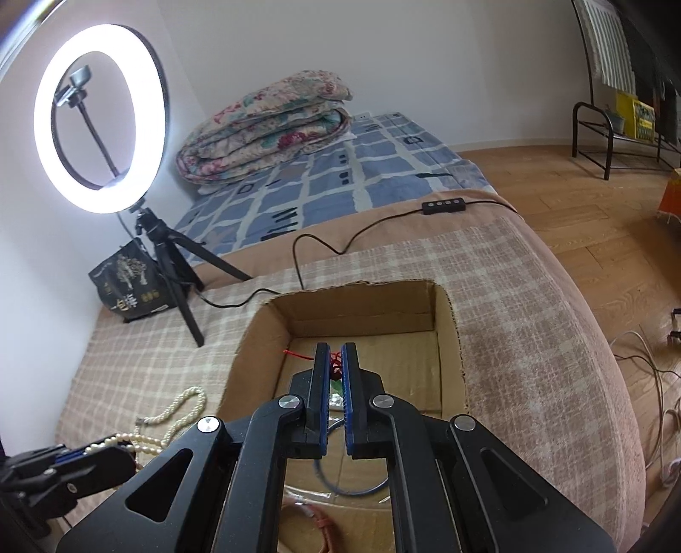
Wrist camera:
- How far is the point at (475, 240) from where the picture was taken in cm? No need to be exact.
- 30cm
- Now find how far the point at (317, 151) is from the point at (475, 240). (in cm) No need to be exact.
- 77cm
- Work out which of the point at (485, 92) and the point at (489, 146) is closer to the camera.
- the point at (485, 92)
